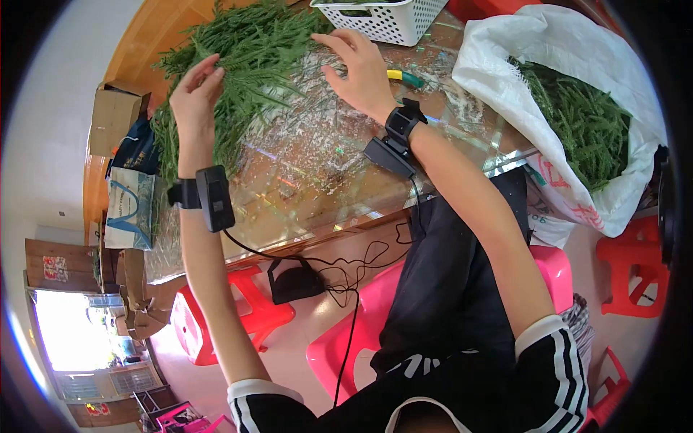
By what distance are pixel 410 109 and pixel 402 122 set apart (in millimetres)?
20

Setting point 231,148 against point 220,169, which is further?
point 231,148

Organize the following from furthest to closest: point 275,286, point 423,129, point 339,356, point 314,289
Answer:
1. point 275,286
2. point 314,289
3. point 339,356
4. point 423,129

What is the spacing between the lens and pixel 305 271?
940 millimetres

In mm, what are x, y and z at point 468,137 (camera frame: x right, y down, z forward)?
(186, -108, 260)

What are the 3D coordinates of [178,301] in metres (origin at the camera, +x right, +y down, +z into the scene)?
(-0.627, 0.348, 0.657)

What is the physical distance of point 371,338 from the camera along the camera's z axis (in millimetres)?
491

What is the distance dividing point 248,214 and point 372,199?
0.249 metres

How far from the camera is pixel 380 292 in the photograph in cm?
50.1

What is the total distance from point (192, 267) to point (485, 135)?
42.7 centimetres

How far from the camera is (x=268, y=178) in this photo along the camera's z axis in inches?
15.76

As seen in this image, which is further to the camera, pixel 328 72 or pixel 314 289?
pixel 314 289

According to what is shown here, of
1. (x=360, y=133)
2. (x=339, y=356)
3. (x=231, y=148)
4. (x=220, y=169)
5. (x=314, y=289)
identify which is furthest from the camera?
(x=314, y=289)

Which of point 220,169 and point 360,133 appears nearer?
point 220,169

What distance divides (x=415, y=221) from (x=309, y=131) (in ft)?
0.915

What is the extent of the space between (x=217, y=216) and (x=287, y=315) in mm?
860

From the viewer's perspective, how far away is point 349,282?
835 millimetres

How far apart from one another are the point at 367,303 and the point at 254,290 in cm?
62.4

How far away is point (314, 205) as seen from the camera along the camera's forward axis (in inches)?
13.68

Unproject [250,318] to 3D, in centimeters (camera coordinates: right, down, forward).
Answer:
(-36.3, 43.9, 79.8)

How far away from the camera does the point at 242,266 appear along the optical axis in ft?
3.354

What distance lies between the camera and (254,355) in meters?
0.215

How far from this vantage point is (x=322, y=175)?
1.144 ft
